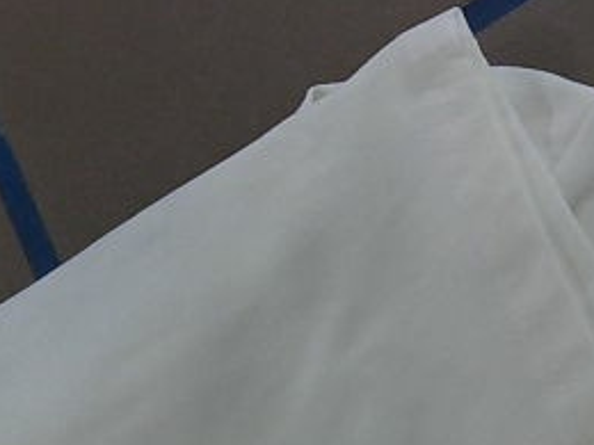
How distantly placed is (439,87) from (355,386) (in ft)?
0.30

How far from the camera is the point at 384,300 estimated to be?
0.30 metres

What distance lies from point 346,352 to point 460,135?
71 millimetres

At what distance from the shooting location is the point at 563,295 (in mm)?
284

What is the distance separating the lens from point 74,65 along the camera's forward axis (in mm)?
368

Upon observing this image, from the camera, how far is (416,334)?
299mm

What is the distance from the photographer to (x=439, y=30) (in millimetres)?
312

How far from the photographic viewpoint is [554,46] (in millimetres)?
302

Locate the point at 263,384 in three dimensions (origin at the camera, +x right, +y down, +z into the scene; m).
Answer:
(-0.009, 0.047, 0.314)

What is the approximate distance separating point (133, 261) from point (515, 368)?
0.12 metres

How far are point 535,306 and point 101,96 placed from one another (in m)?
0.16

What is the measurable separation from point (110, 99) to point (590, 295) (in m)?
0.17

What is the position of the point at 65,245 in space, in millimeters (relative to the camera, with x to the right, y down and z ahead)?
(-73, 7, 354)

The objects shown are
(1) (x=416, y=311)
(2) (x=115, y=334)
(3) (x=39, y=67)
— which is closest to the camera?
(1) (x=416, y=311)

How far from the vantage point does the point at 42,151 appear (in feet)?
1.20

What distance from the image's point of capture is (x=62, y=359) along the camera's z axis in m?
0.34

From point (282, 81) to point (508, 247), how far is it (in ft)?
0.30

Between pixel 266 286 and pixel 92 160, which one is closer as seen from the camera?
pixel 266 286

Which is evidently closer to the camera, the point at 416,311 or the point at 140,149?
the point at 416,311

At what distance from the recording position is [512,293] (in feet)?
0.95

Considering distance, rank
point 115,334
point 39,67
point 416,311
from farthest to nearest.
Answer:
point 39,67, point 115,334, point 416,311

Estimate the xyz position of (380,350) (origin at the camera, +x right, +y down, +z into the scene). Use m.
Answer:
(0.024, 0.036, 0.302)

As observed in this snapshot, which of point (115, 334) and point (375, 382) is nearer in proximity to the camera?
point (375, 382)
